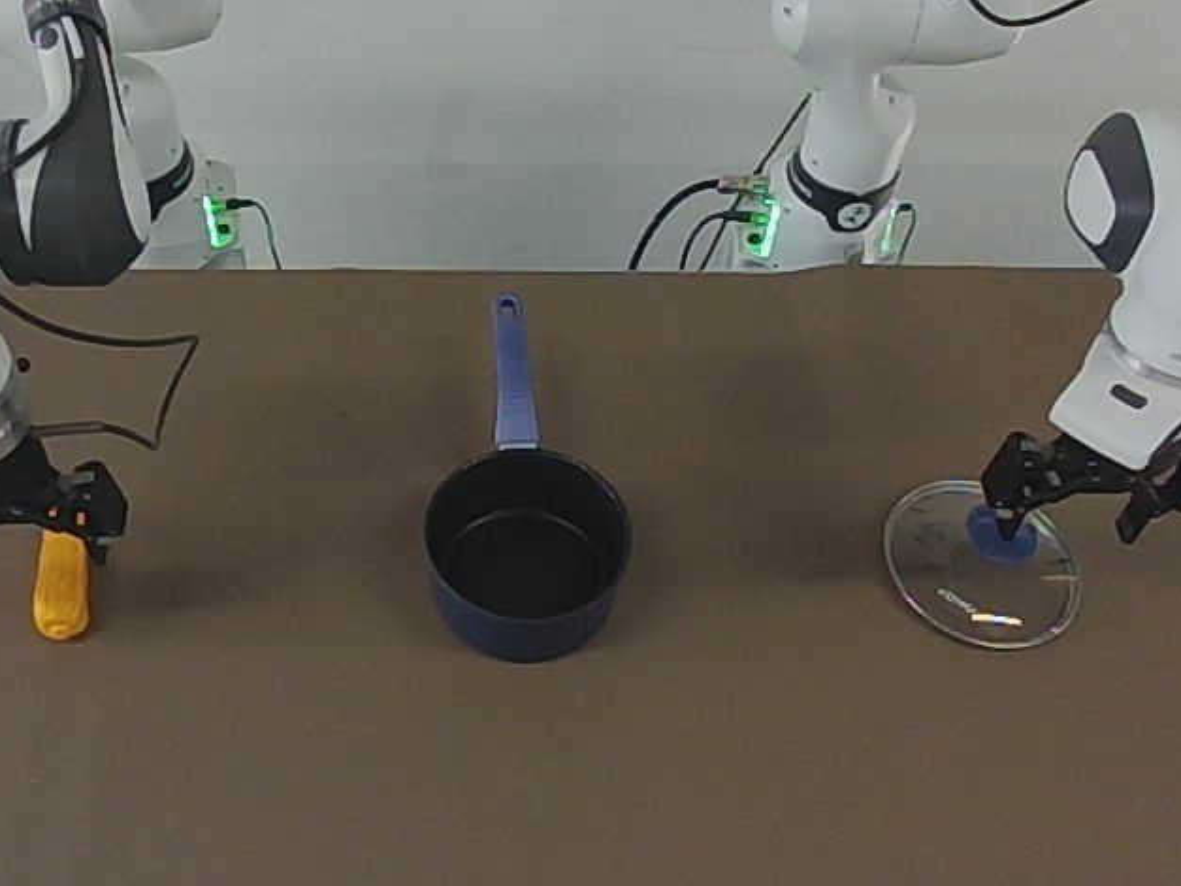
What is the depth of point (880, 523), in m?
1.051
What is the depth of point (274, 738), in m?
0.925
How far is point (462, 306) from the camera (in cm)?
121.3
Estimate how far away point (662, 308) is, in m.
1.217
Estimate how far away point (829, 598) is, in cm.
101.2
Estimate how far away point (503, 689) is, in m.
0.954
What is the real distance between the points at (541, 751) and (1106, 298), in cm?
80.0
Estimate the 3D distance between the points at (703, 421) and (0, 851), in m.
0.720
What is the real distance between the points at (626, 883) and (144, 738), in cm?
39.3
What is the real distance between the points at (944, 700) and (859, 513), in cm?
19.1
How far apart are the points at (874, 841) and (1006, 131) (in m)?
1.440
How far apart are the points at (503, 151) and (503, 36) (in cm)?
21.3
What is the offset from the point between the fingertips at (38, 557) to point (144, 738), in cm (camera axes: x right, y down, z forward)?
7.1, 14.7, 3.5
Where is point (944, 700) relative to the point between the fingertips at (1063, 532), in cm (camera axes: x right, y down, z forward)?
-6.3, 14.1, 6.6
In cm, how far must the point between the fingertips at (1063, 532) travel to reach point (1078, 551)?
17.7
